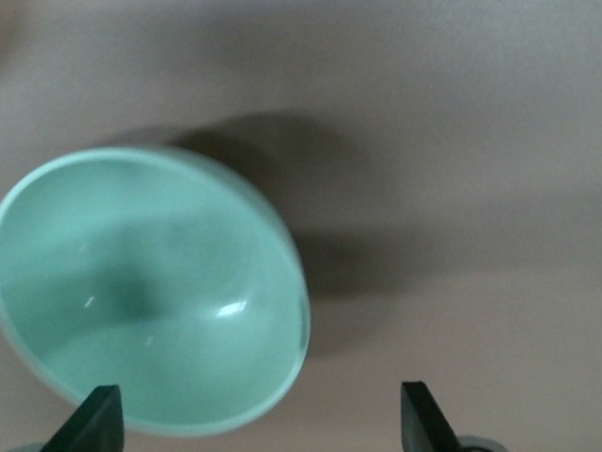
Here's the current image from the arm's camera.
<question>Camera distance of the green bowl located at [145, 288]?</question>
<answer>23.7 cm</answer>
<question>Work out which of the point at [211, 413] and the point at [329, 21] is closer to the camera.</question>
<answer>the point at [329, 21]</answer>
<question>How far off is the point at [111, 403] from whoever took this picture?</question>
<answer>14.0 cm</answer>
<question>please estimate depth for the point at [547, 165]</question>
<answer>19.4 cm</answer>
<question>Please report the distance between the lens and the point at [78, 172].</question>
<answer>19.6 cm</answer>
